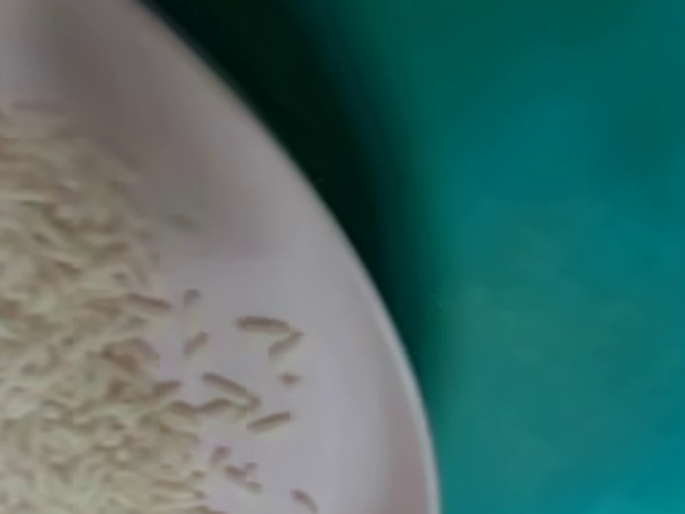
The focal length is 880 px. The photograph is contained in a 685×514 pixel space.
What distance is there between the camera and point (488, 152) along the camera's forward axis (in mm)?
113

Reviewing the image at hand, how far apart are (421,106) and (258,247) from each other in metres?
0.03

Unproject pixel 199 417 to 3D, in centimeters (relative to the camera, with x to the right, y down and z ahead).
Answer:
(-2.0, 2.4, 13.3)

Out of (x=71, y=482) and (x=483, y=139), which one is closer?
(x=483, y=139)

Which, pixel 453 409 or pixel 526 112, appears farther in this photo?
pixel 453 409

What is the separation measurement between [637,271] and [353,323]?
0.132 ft

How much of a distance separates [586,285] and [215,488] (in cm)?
6.6

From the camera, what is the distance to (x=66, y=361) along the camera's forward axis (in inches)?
4.94

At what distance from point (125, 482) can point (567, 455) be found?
0.07 m

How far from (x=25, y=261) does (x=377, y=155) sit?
46 mm

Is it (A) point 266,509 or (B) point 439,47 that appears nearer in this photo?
(B) point 439,47

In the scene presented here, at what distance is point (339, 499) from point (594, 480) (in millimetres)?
42

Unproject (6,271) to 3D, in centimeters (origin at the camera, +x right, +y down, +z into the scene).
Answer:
(-4.1, 0.2, 11.9)

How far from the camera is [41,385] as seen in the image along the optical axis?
127mm

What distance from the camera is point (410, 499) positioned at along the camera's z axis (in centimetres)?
13.1

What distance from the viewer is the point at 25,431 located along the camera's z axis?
13.0cm

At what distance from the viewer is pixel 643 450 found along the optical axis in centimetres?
13.5

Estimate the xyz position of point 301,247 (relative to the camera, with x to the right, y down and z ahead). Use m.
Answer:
(-0.005, -0.001, 0.118)

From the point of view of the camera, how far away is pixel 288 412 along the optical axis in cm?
13.2

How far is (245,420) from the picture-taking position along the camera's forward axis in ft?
0.44

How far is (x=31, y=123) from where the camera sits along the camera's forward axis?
11.3 centimetres
